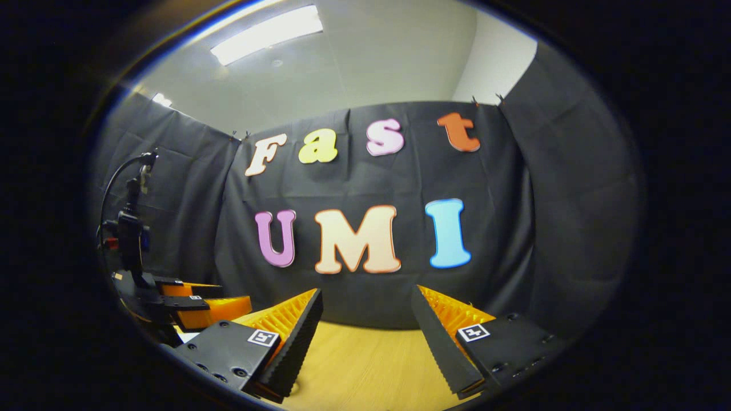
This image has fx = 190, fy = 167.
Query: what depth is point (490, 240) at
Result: About 62.5 cm.
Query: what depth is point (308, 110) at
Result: About 226.1 cm.
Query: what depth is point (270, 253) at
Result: About 78.5 cm.
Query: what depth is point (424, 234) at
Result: About 70.9 cm.
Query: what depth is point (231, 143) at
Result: About 105.0 cm.
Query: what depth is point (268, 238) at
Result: About 80.6 cm.
